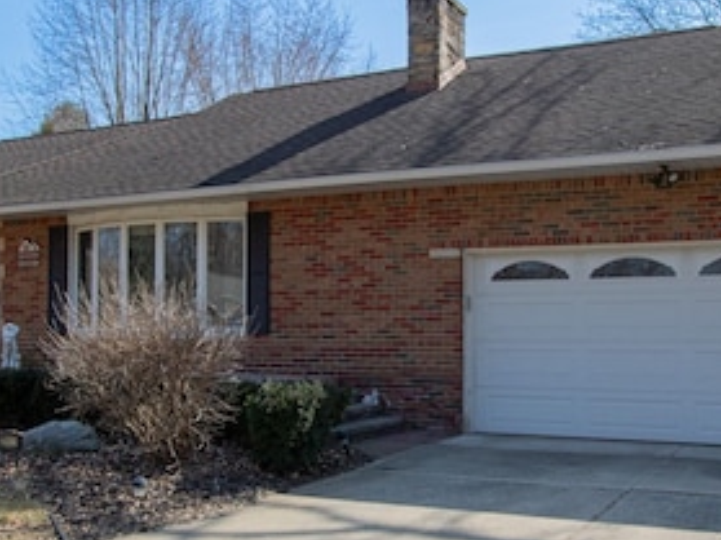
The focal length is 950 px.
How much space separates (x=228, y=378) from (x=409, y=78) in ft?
20.7

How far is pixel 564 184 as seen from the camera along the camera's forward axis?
34.1 ft

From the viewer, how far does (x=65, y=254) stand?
525 inches

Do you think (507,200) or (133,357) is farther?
(507,200)

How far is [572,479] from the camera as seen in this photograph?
798 centimetres

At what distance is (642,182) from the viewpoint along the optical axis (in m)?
10.0

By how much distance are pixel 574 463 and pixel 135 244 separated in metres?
6.92

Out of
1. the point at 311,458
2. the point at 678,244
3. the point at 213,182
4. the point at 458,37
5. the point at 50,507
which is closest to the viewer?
the point at 50,507

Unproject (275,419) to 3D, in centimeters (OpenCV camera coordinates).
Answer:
(-74, 129, 815)

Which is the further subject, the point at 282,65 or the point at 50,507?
the point at 282,65

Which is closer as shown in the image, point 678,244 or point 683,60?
point 678,244

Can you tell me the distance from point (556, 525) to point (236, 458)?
3.29 metres

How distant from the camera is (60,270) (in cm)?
1335

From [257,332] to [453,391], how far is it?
8.86 ft

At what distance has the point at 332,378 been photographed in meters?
11.4

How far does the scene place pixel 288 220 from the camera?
38.9 ft

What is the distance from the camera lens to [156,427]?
26.9 ft

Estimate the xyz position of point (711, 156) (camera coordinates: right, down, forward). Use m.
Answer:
(3.37, -1.09, 9.22)

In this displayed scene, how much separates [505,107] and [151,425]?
6.13m

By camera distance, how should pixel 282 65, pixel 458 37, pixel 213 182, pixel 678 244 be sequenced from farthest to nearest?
pixel 282 65, pixel 458 37, pixel 213 182, pixel 678 244

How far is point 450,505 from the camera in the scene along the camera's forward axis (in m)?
7.06

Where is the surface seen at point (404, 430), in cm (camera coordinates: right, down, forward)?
(50, 183, 1077)

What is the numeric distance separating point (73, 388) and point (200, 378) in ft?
5.98
